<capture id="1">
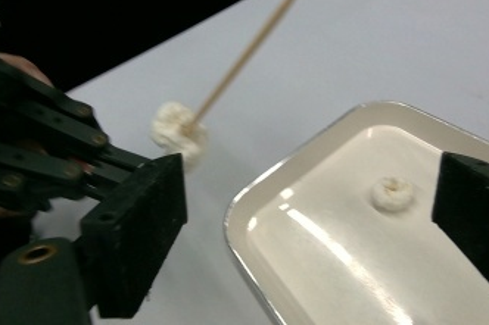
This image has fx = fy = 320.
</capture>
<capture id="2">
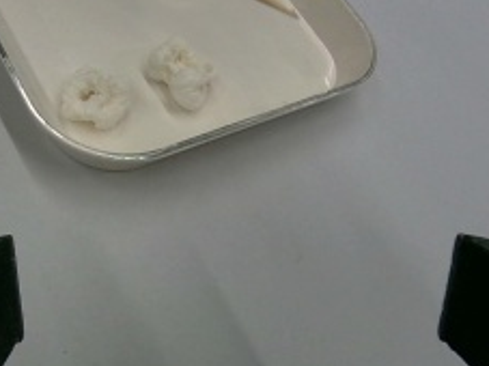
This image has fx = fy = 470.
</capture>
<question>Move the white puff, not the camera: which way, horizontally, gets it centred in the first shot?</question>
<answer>Left</answer>
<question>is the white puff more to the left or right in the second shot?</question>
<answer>Left</answer>
